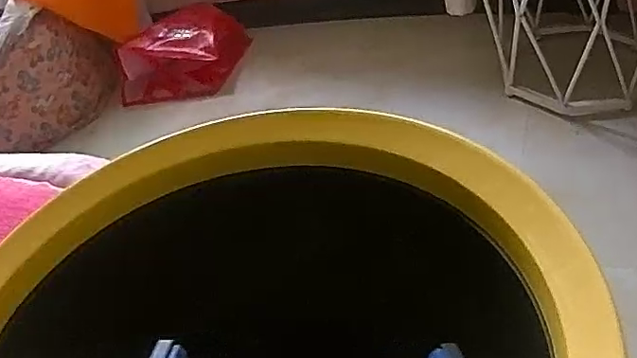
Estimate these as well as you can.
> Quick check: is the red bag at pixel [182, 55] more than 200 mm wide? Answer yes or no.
yes
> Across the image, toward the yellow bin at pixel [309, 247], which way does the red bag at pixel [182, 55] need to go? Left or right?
right
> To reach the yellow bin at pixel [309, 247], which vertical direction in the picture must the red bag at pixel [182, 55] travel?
down
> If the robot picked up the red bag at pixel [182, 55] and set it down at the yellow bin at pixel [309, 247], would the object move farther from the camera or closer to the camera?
closer
